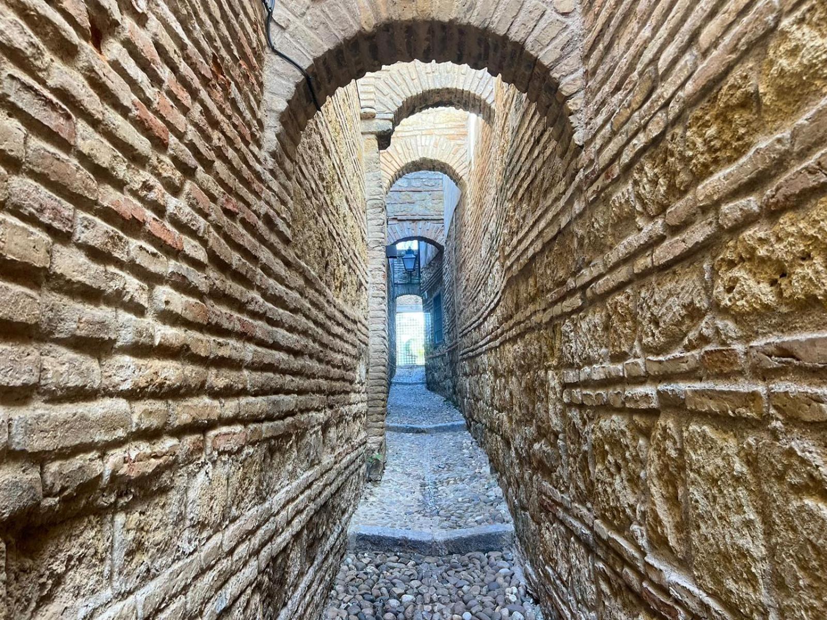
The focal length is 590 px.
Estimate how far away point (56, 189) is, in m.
1.475
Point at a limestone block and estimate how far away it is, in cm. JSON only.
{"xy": [665, 490], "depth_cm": 183.4}
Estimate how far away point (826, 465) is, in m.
1.422
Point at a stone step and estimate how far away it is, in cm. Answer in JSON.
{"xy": [432, 540], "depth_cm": 349.4}
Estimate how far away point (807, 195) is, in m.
1.453
